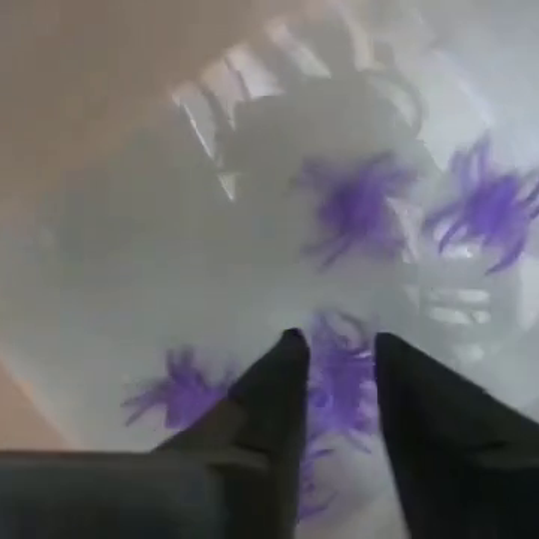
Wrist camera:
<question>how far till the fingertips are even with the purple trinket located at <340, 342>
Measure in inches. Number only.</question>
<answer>1.0</answer>
